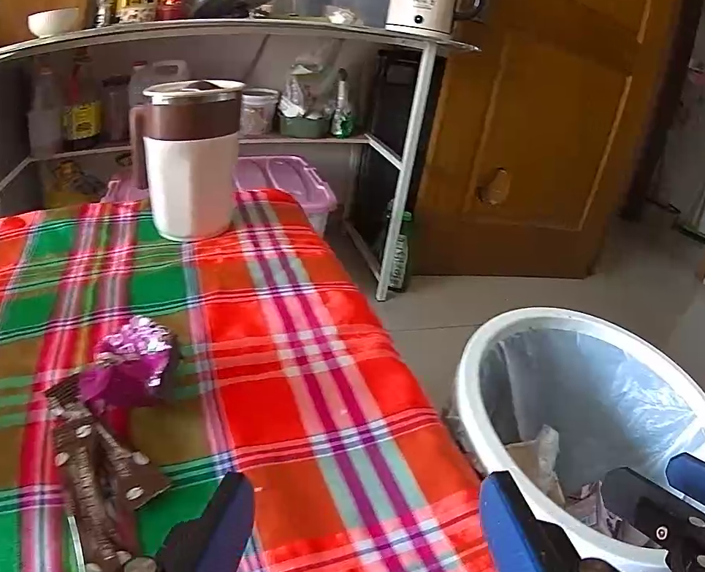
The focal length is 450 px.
- table (x, y): (343, 387)
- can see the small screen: Nope
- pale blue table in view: Nope
- the foil ball depth: 19.9 cm
